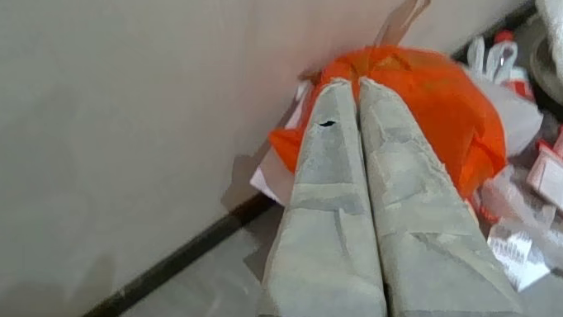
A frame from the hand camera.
Estimate, in the real 3D scene, the distance from the orange bag near (431, 101) to point (541, 82). (in centimeters)
Answer:
39.9 cm
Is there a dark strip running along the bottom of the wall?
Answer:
Yes, a dark strip runs along the base of the wall.
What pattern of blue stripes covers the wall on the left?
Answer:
No stripes; the wall is plain and pale
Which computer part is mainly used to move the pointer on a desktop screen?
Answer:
The mouse
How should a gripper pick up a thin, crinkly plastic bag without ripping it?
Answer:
Gently, by gathered material at the top
